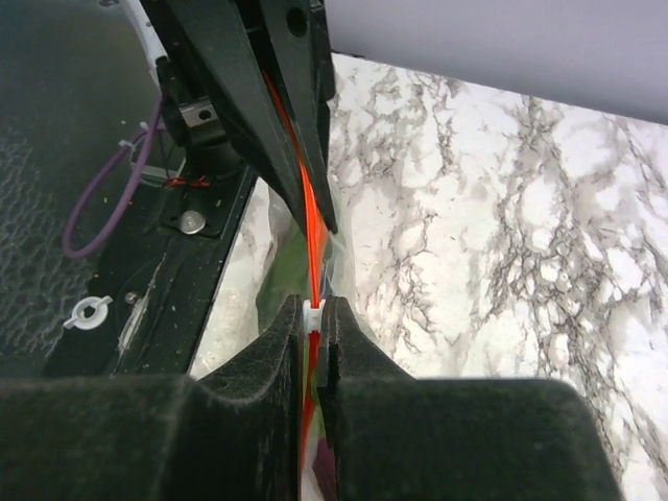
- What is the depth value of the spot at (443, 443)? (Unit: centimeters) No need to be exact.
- ~3 centimeters
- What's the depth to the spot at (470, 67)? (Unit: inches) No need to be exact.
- ~25 inches
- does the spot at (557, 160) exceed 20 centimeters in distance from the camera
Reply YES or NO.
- YES
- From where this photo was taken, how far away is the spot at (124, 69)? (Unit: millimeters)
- ~552 millimeters
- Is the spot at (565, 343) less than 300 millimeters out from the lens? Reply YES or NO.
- NO
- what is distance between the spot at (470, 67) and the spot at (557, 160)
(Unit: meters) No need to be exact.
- ~0.20 meters
